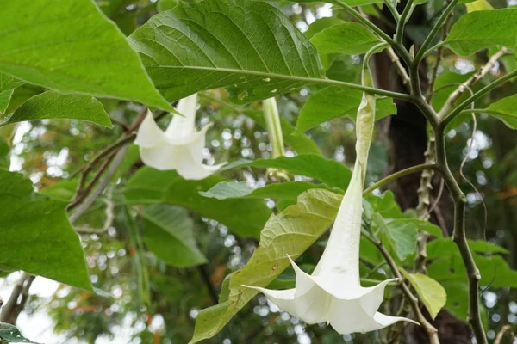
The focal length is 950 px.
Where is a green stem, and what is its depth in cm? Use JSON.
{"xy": [399, 175], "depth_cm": 96.9}
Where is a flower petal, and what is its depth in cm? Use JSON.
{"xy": [358, 318], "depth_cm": 83.4}
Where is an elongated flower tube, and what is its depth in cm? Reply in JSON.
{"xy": [340, 261], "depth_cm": 85.2}
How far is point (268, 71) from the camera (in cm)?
95.0
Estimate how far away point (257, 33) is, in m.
0.930
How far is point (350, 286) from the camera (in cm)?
82.9
